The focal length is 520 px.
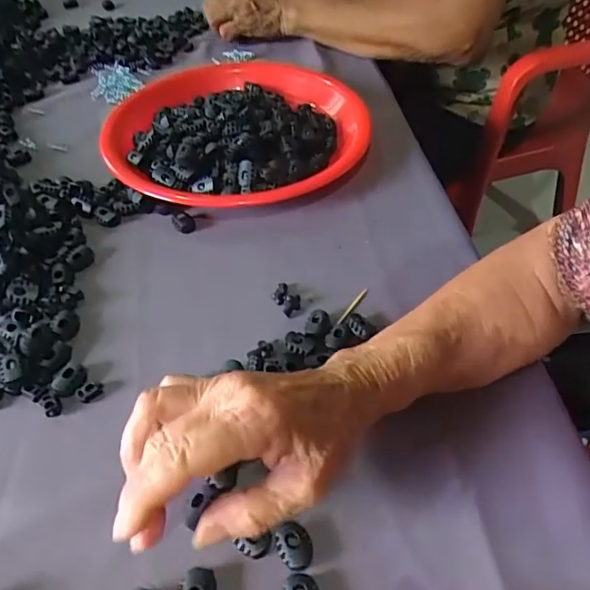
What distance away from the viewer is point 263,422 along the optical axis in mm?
227

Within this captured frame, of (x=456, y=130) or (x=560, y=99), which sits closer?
(x=456, y=130)

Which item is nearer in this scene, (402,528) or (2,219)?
(402,528)

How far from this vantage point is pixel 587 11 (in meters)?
0.832

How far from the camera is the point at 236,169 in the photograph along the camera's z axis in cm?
44.3

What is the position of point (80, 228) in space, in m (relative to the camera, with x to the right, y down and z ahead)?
(-0.182, -0.056, 0.438)

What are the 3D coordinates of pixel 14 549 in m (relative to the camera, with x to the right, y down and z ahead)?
(-0.147, 0.134, 0.272)

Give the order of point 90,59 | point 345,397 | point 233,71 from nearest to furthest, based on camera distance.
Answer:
point 345,397
point 233,71
point 90,59

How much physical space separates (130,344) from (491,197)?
102.7 centimetres

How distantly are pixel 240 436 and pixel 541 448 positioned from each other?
0.597 feet

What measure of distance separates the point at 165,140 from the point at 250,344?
0.236 meters

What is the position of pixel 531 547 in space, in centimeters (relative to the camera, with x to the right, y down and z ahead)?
(12.3, 13.0, 26.7)

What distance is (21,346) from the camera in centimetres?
34.0

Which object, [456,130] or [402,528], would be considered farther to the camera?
[456,130]

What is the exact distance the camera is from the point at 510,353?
0.317 m

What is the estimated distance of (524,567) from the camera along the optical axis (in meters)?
0.262

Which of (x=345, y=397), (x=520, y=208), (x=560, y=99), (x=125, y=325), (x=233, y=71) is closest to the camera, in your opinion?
(x=345, y=397)

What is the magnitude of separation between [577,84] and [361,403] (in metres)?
0.796

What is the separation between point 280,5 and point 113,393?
528mm

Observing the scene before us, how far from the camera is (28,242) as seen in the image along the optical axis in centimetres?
40.1

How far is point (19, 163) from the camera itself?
0.506 meters

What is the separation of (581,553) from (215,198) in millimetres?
343

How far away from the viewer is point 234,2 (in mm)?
630
